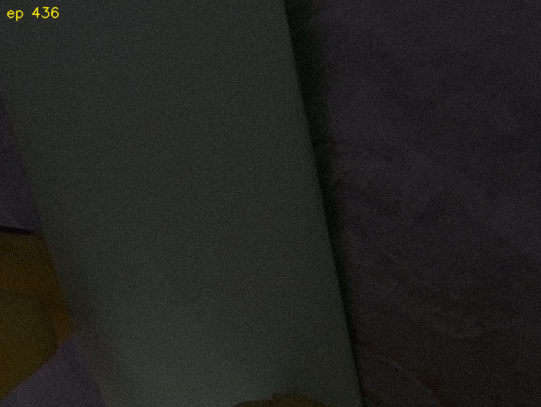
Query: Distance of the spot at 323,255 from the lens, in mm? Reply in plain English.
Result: Estimated at 75 mm.
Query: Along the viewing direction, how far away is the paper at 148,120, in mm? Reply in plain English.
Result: Estimated at 93 mm.
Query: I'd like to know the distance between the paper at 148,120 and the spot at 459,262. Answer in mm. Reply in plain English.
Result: approx 55 mm
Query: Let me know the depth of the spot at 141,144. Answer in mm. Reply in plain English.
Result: The depth is 97 mm.
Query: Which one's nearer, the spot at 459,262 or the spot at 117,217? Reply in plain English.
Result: Pretty sure it's the spot at 459,262.
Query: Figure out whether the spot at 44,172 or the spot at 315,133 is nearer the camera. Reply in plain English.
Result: The spot at 315,133 is nearer.
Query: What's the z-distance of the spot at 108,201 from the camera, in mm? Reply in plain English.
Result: I'd estimate 113 mm.
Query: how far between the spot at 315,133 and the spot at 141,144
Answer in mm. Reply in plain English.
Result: Best guess: 37 mm.
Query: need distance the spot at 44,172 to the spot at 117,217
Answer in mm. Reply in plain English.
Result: My estimate is 34 mm.
